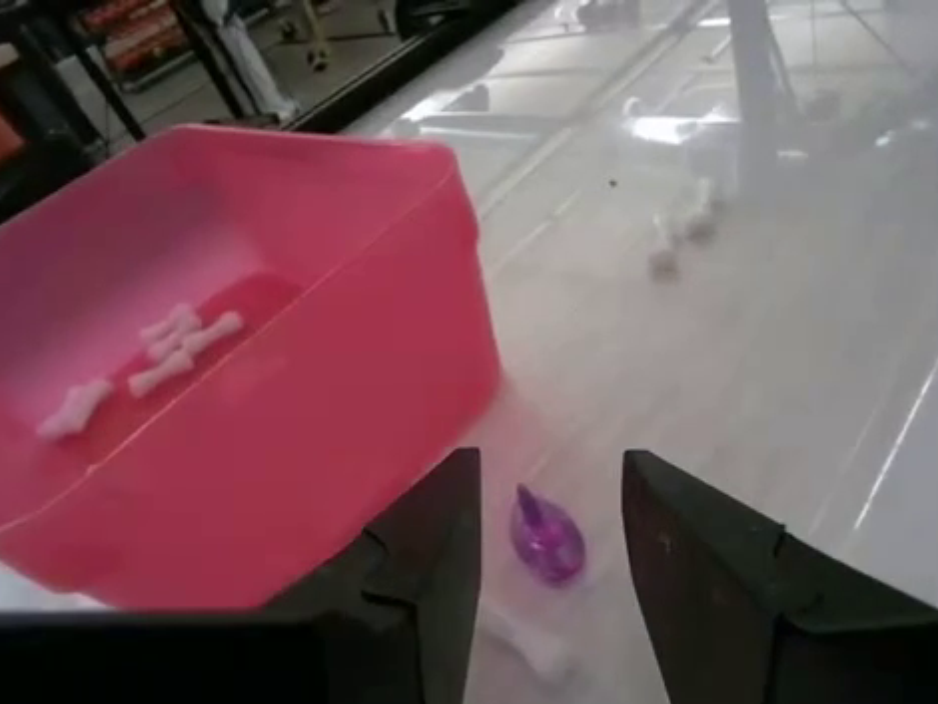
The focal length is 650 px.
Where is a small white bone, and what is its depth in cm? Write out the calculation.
Position in the image: (64, 421)
Endpoints: (50, 440), (101, 379)
Span in the image = √((101 - 50)² + (440 - 379)²) = 80 px
Actual span ≈ 2.8 cm
Distance from the camera = focal length · actual span / span in the image = 650 · 2.8 / 80 = 22.7 cm
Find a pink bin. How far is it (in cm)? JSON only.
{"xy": [176, 509], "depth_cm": 12.0}
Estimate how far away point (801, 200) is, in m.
0.21
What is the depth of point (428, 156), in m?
0.16
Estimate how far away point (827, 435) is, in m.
0.15
